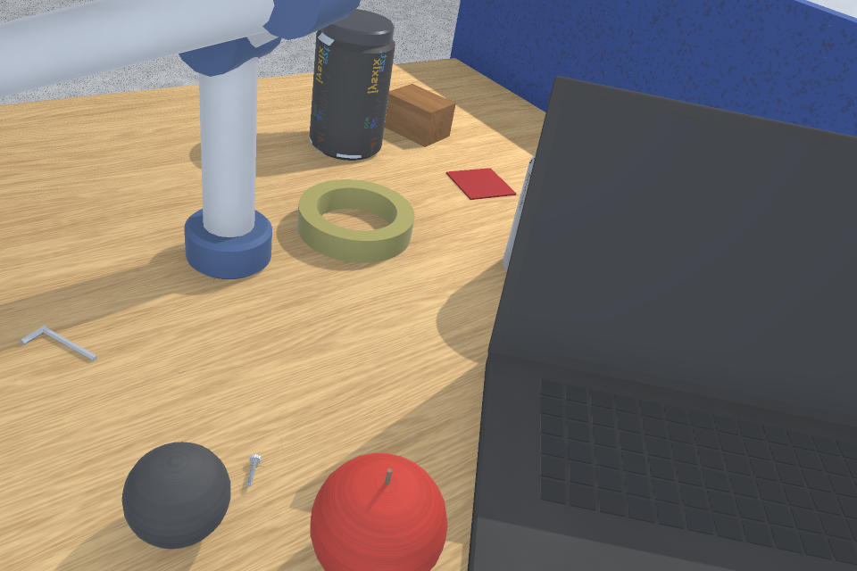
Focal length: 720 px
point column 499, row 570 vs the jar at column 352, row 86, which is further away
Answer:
the jar at column 352, row 86
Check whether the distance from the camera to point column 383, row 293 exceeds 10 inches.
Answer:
yes
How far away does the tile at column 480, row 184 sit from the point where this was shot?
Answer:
31.5 inches
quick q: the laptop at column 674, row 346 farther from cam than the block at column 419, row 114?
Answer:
no
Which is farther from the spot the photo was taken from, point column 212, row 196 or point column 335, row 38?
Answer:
point column 335, row 38
